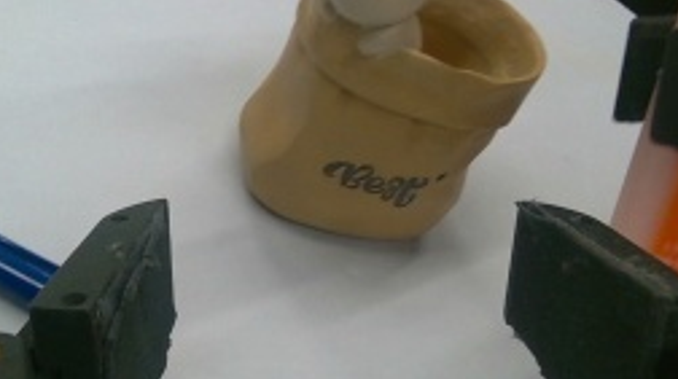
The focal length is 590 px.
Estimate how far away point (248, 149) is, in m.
0.205
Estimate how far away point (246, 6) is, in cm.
30.4
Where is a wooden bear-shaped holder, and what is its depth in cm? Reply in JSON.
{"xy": [407, 71], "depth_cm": 16.1}
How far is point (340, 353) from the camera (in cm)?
18.4
